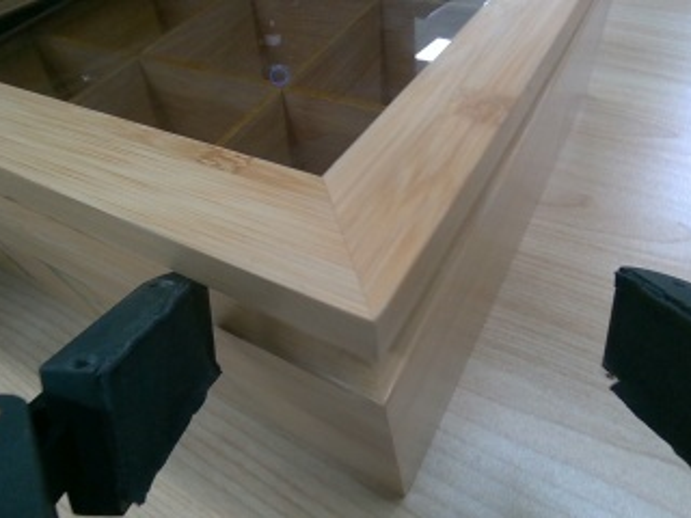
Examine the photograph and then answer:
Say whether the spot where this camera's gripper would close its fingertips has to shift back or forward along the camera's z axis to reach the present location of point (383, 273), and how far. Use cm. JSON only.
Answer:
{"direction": "back", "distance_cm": 4.3}

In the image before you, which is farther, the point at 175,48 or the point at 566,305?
the point at 175,48

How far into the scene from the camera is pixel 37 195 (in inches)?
3.90

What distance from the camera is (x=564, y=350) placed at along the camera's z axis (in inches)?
6.31

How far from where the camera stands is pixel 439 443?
0.487ft

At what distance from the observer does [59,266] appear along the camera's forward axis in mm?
159

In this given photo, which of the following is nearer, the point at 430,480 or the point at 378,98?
the point at 430,480

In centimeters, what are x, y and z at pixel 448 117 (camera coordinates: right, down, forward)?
(2.0, -2.8, 9.1)

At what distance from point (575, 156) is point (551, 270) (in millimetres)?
72

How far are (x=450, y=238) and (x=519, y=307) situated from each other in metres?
0.107

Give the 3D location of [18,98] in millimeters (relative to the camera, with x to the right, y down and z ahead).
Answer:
(-83, -41, 123)

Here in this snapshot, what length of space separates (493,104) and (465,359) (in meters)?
0.092

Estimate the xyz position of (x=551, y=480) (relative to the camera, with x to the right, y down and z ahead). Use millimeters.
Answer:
(62, 66, 137)

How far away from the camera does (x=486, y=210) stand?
0.102 metres

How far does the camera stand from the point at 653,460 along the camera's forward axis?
0.442 ft

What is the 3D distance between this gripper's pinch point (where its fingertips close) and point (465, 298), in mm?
15

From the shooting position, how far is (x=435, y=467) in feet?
0.473

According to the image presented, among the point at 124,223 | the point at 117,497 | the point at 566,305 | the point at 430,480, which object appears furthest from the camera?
the point at 566,305

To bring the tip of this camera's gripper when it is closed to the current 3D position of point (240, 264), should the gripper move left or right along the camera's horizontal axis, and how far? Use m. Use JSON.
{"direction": "left", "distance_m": 0.031}

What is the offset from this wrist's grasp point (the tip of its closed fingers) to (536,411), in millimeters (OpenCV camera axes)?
(47, 43, 38)

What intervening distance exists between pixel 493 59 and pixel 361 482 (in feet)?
0.408

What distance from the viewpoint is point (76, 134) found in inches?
4.05

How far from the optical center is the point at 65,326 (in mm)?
203

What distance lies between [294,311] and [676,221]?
18.6cm

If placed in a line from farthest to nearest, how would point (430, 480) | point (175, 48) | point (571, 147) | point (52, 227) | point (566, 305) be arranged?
1. point (571, 147)
2. point (175, 48)
3. point (566, 305)
4. point (430, 480)
5. point (52, 227)

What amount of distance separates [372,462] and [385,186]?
0.065m

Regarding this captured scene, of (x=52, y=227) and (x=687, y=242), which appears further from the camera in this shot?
(x=687, y=242)
